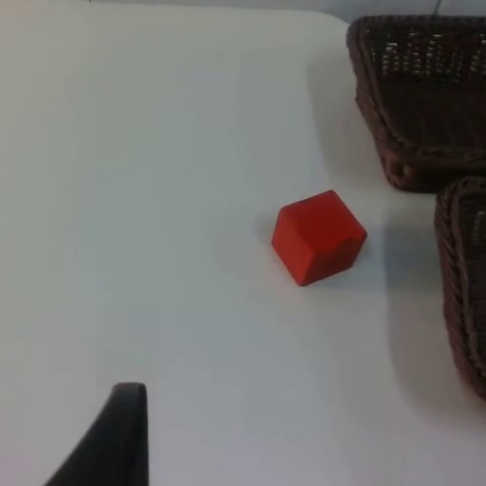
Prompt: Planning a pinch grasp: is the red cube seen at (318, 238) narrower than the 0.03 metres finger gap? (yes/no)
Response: No.

